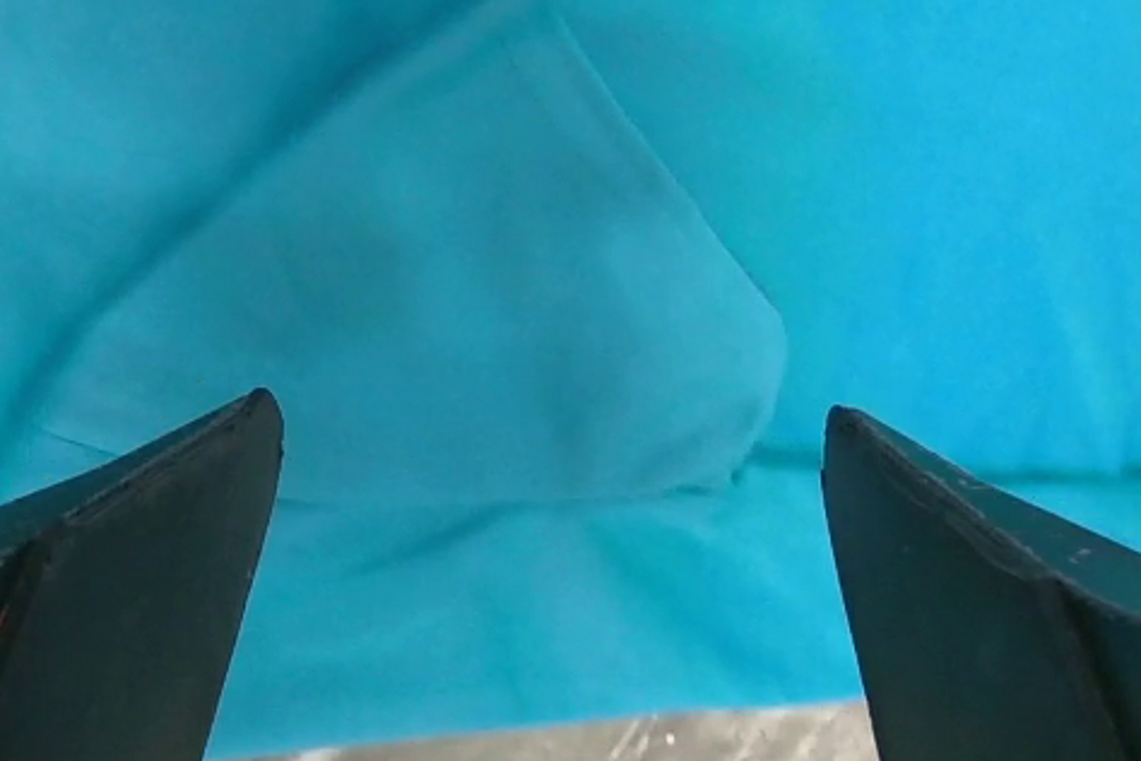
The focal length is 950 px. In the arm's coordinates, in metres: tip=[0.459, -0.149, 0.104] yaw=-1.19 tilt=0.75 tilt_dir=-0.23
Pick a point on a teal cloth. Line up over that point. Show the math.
Teal cloth: pixel (581, 107)
Where the gripper would land: (386, 290)
Offset right in the image ≈ 0.050 m
Offset up in the image ≈ 0.042 m
Image right, in the arm's axes = (cos(yaw), sin(yaw)) = (cos(-1.19), sin(-1.19)) = (0.372, -0.928)
Image up, in the arm's axes = (-sin(yaw), cos(yaw)) = (0.928, 0.372)
Move = offset right × image right + offset up × image up = 0.050 × (0.372, -0.928) + 0.042 × (0.928, 0.372) = (0.058, -0.031) m
Goal = tip + move = (0.459, -0.149) + (0.058, -0.031) = (0.517, -0.180) m
Distance to move = √(0.058² + (-0.031)²) = 0.066 m
Lined up to begin with (within 0.02 m)? 0.066 ≥ 0.02, so no
